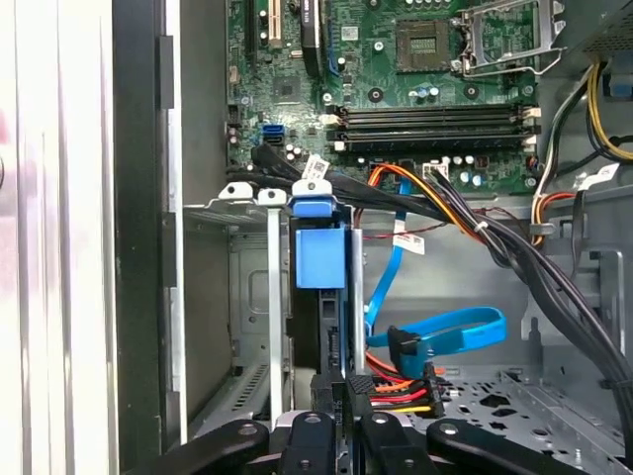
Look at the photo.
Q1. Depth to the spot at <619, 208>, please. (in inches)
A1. 8.5 inches

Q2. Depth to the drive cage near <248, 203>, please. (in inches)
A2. 7.1 inches

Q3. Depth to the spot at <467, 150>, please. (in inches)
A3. 12.0 inches

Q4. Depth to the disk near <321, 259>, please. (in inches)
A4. 6.8 inches

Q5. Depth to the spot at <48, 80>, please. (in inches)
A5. 13.8 inches

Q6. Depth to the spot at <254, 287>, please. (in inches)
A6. 13.1 inches

